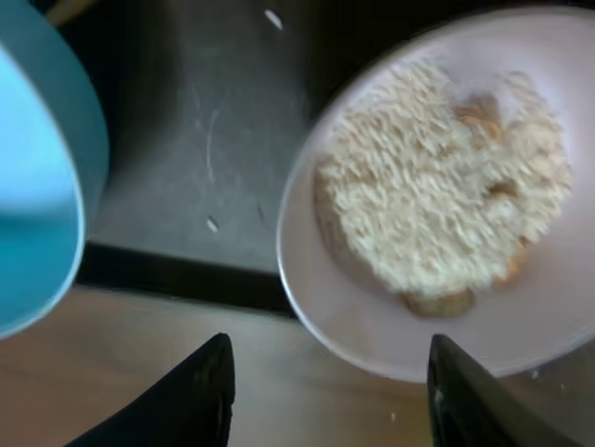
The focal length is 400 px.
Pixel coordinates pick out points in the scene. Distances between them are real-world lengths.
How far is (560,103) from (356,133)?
0.070m

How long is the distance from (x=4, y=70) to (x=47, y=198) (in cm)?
4.5

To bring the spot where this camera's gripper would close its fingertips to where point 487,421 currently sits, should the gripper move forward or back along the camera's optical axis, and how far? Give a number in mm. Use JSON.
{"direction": "back", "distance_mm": 32}

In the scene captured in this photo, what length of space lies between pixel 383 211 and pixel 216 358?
81 millimetres

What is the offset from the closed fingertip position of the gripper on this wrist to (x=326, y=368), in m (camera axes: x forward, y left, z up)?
(0.117, -0.009, -0.042)

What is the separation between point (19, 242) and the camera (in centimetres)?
15.7

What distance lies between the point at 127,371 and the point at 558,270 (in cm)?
20.7

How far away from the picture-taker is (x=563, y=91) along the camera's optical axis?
12.5cm

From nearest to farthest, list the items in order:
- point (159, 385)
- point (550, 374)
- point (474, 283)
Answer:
point (159, 385) → point (474, 283) → point (550, 374)

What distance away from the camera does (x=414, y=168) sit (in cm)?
13.9

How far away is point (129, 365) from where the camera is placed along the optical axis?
21.1 centimetres

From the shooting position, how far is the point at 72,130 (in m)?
0.106

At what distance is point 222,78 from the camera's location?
0.135 metres

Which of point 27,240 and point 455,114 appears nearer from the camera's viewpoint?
point 455,114

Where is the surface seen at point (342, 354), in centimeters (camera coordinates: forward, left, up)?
(15.1, -1.7, -4.9)

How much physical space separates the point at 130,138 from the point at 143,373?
129 millimetres

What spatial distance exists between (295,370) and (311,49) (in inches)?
6.20

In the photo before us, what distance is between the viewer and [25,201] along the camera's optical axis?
157 millimetres

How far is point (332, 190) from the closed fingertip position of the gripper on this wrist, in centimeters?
6.7

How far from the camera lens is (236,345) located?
203 mm

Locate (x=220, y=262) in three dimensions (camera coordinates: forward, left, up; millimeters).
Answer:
(174, 33, -17)

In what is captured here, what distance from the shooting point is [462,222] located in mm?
148

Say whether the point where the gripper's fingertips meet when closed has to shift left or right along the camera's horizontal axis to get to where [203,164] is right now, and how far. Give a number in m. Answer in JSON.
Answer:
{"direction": "left", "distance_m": 0.041}

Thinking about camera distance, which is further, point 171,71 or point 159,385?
point 171,71

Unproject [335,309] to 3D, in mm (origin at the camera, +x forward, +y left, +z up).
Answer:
(152, -15, -33)

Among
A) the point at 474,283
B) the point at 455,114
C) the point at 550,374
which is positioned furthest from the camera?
the point at 550,374
